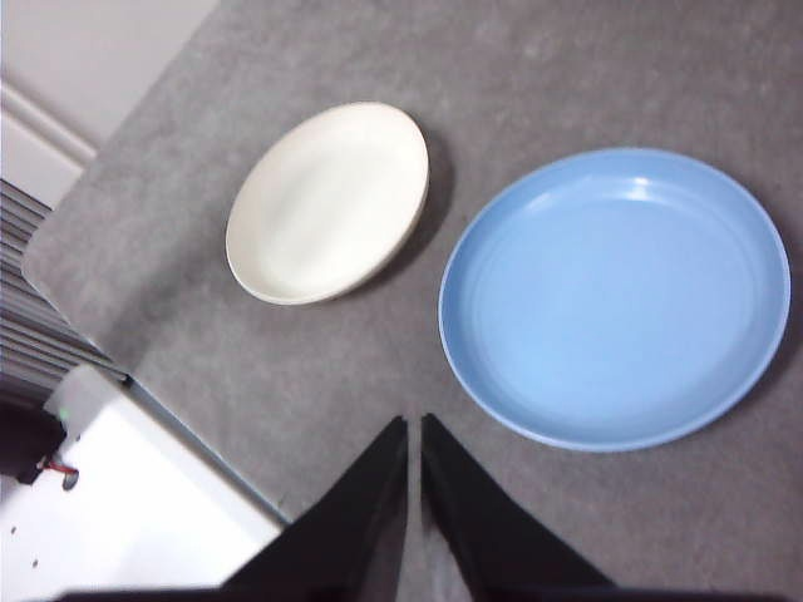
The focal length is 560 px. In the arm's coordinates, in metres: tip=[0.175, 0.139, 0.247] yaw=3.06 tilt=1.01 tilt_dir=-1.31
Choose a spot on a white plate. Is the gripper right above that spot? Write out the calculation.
White plate: at (328, 200)
Spot straight below the gripper: (614, 564)
Gap right in the picture ≈ -0.191 m
Gap up in the picture ≈ 0.302 m
Picture right, in the arm's axes = (cos(yaw), sin(yaw)) = (cos(3.06), sin(3.06)) = (-0.997, 0.082)
Picture up, in the arm's axes = (-sin(yaw), cos(yaw)) = (-0.082, -0.997)
Move = gap right * picture right + gap up * picture up = -0.191 * (-0.997, 0.082) + 0.302 * (-0.082, -0.997) = (0.166, -0.317) m
Target = tip + move = (0.175, 0.139) + (0.166, -0.317) = (0.341, -0.178) m
Length of the move = sqrt(0.166^2 + (-0.317)^2) = 0.358 m
Lined up (within 0.02 m)? 0.358 >= 0.02, so no
